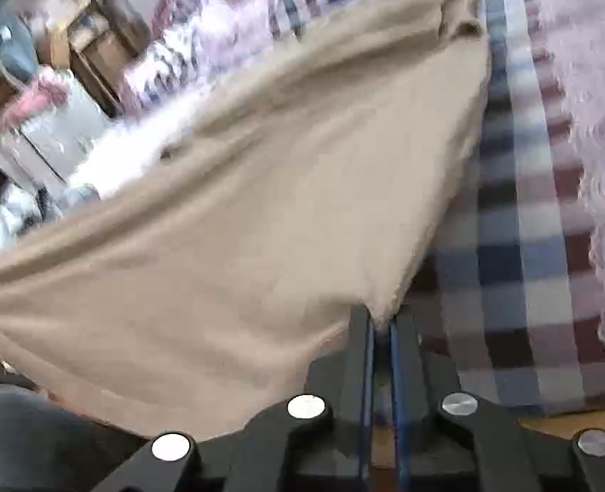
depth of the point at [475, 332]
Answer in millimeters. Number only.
234
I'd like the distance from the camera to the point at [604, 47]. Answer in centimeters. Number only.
27.0
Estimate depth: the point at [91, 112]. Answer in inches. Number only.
64.0
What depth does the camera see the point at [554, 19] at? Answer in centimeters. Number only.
36.3
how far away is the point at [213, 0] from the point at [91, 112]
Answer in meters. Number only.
0.863
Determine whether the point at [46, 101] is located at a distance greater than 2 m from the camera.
no
